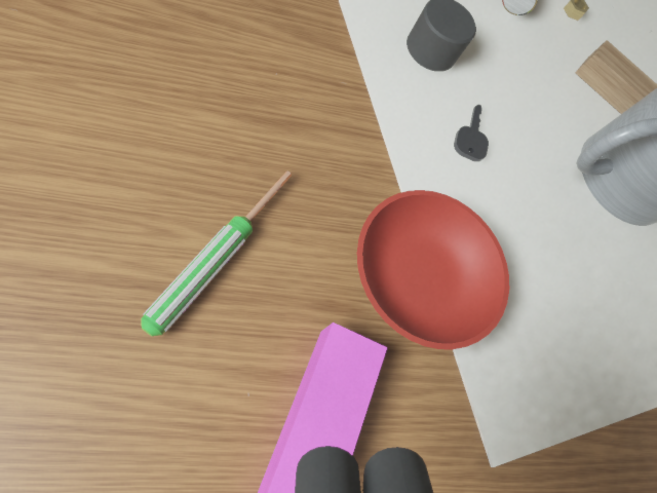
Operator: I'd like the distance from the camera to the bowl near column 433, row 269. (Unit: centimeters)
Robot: roughly 27.5 cm
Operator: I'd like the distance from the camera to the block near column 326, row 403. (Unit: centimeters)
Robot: roughly 21.7 cm
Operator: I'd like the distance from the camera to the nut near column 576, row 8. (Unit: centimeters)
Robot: roughly 39.5 cm
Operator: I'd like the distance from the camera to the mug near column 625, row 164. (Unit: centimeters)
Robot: roughly 31.0 cm
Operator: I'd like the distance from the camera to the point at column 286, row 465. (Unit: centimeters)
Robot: roughly 20.3 cm
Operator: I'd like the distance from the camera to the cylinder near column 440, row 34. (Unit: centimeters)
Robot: roughly 30.9 cm
